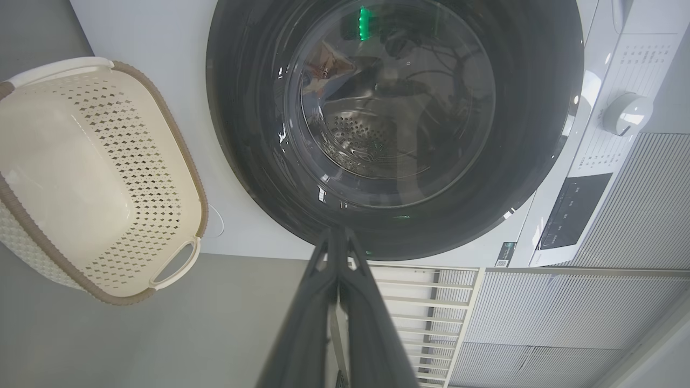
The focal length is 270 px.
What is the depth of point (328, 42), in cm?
32.8
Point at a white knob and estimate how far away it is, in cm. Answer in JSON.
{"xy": [625, 112], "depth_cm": 29.2}
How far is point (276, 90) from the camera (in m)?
0.351
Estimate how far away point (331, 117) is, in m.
0.385
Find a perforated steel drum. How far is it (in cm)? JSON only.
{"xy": [356, 139], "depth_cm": 39.7}
